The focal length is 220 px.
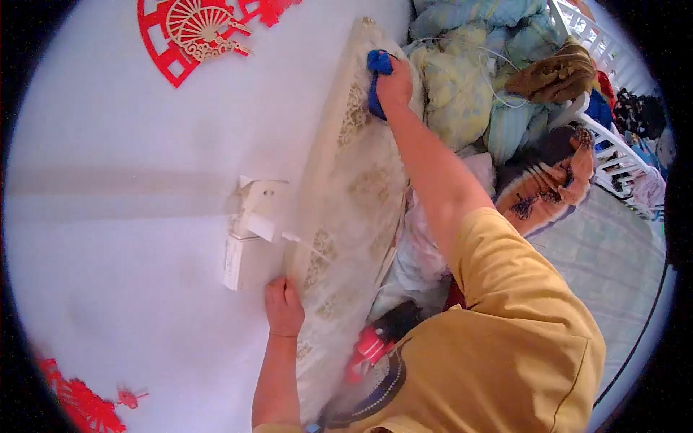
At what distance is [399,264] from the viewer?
87.1cm

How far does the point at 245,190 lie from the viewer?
285 mm

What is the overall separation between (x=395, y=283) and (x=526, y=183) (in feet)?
2.127

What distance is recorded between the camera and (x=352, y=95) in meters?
0.394

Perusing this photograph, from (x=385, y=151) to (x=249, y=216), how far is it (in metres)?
0.358

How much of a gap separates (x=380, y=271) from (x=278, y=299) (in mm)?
485

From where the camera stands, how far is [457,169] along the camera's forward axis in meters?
0.315

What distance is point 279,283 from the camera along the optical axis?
398mm

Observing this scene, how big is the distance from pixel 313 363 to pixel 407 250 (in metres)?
0.543

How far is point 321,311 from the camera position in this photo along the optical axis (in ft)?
1.765

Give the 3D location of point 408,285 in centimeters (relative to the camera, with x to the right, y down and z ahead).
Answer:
(28.1, 30.3, 88.3)

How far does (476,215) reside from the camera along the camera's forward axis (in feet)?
0.777

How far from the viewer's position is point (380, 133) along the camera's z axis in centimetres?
48.1

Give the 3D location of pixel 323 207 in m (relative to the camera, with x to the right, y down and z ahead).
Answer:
(-0.038, -0.013, 0.433)

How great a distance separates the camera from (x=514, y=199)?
0.507 metres

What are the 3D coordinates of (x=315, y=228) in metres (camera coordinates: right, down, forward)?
(-0.054, 0.029, 0.436)
